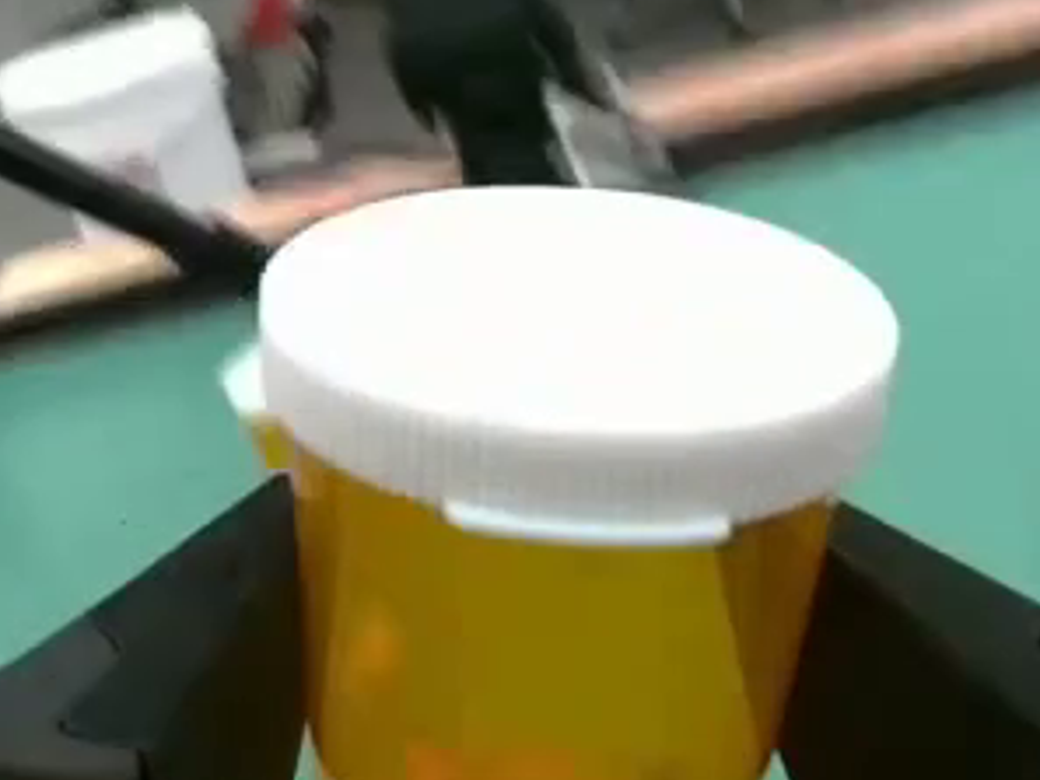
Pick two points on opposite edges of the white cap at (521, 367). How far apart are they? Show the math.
Actual size ≈ 4.1 cm
Edge pixels: (264, 367), (891, 367)
Size in the image = 891 - 264 = 627 px
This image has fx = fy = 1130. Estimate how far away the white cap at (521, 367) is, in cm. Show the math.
Depth = focal length * actual size / size in the image = 1130 * 4.1 / 627 = 7.4 cm
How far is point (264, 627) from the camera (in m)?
0.081
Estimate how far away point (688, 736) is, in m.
0.076
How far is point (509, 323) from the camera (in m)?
0.078
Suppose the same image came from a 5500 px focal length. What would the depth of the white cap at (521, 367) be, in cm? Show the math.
Depth = focal length * actual size / size in the image = 5500 * 4.1 / 627 = 36.0 cm
